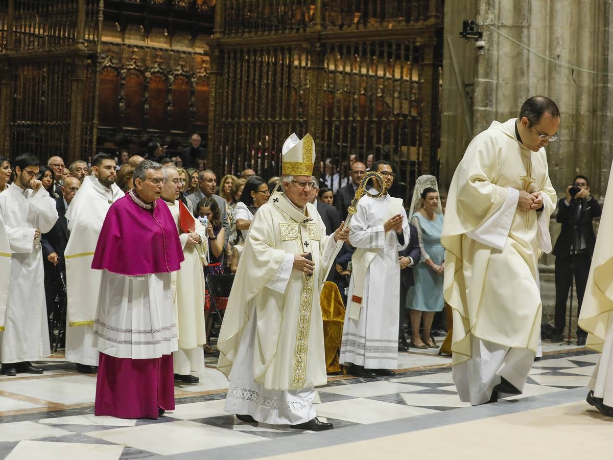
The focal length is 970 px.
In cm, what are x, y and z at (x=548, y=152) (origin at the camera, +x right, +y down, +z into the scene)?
(267, -85, 1075)

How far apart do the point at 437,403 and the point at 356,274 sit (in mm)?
1818

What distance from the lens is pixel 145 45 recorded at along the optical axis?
16.4 meters

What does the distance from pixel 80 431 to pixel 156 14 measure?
480 inches

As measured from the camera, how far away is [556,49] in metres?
10.5

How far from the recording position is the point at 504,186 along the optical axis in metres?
6.19

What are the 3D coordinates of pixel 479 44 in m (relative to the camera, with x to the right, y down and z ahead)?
(1.85, -1.98, 10.40)

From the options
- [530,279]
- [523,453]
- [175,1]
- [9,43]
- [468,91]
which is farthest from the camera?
[175,1]

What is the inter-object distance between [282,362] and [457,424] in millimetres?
1208

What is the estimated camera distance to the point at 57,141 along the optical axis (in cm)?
1376

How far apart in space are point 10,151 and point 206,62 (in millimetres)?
4019

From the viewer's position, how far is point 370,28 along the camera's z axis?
11326 millimetres

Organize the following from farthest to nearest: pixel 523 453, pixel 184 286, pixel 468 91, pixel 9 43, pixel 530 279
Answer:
1. pixel 9 43
2. pixel 468 91
3. pixel 184 286
4. pixel 530 279
5. pixel 523 453

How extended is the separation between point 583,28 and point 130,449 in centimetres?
763

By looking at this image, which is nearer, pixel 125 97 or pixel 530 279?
pixel 530 279

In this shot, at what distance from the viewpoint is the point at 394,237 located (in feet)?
27.2

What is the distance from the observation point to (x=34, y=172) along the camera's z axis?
7.95 meters

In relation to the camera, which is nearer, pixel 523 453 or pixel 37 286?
pixel 523 453

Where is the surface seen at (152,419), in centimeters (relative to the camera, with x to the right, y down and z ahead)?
(-93, 115, 589)

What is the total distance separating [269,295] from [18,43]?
10.2 metres

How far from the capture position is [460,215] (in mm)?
6148

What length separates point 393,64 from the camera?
36.8 ft

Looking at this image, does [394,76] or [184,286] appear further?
[394,76]
